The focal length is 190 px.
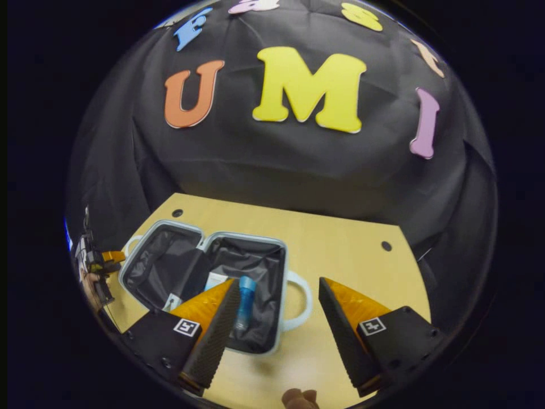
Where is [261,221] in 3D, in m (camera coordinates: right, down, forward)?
(-0.041, 0.073, 0.651)

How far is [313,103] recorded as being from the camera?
18.82 inches

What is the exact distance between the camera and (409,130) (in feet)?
1.386

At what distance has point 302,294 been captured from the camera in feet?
1.274

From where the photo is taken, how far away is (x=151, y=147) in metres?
0.776

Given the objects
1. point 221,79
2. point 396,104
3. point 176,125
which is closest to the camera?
point 396,104

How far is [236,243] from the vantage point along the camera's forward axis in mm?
522

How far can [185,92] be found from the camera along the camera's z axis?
0.569 m

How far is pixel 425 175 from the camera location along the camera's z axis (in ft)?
1.665

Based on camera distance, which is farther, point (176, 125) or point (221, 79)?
point (176, 125)

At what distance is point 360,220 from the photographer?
703 mm

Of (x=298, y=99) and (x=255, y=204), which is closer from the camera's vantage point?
(x=298, y=99)

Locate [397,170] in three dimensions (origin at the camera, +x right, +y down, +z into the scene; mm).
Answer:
(463, -149, 527)

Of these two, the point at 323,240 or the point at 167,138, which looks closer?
the point at 323,240

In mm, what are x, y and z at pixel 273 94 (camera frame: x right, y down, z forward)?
(-4, -427, 494)

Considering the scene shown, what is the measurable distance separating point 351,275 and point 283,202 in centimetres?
43.0

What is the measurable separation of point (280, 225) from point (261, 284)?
0.894 ft

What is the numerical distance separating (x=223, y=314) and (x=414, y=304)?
1.866 feet

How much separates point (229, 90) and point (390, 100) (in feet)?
1.933

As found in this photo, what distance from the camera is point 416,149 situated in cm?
45.2

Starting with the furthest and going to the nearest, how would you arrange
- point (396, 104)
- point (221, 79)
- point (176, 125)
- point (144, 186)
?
point (144, 186)
point (176, 125)
point (221, 79)
point (396, 104)

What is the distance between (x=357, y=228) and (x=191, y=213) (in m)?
0.678

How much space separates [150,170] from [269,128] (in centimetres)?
78.5
